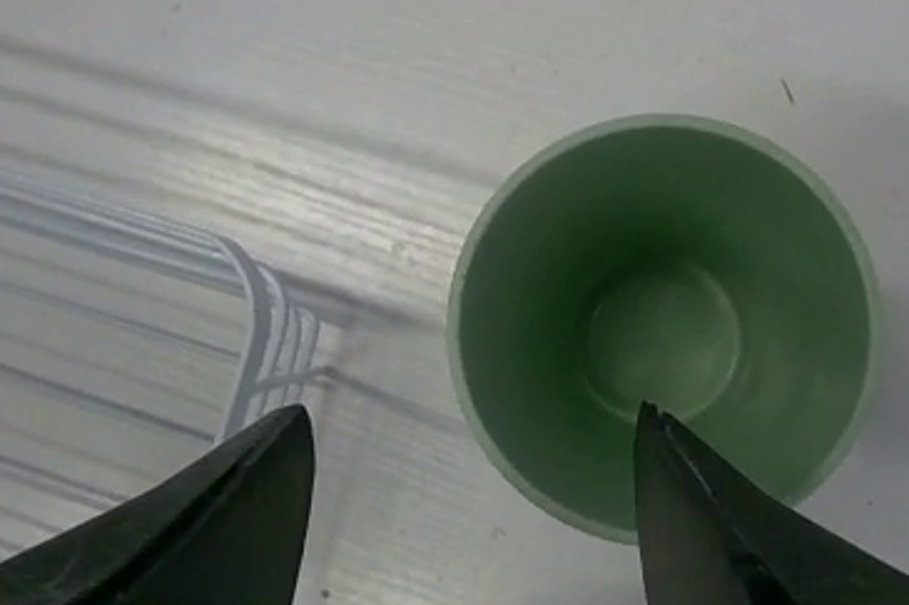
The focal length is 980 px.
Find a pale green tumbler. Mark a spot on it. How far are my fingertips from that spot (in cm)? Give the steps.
Where the fingertips would meet: pixel (468, 431), depth ≈ 14.9 cm
Pale green tumbler: pixel (663, 324), depth ≈ 32.1 cm
Forward = object depth - fingertip depth = 32.1 - 14.9 = 17.2 cm
Right of the fingertips ≈ 5.8 cm
Down from the fingertips ≈ -1.4 cm
Total distance = sqrt(forward^2 + right^2 + down^2) = sqrt(17.2^2 + 5.8^2 + (-1.4)^2) = 18.2 cm
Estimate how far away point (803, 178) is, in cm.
19.3
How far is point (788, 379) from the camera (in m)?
0.257
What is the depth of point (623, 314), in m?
0.324
